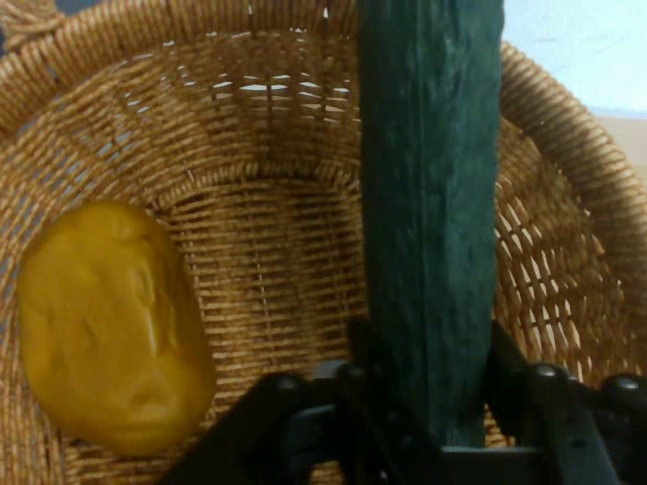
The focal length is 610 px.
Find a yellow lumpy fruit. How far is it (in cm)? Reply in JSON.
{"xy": [111, 323], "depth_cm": 20.1}
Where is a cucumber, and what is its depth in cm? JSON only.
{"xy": [430, 202], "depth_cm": 13.5}
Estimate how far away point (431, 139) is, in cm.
13.1
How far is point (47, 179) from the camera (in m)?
0.24
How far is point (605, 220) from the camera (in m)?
0.19
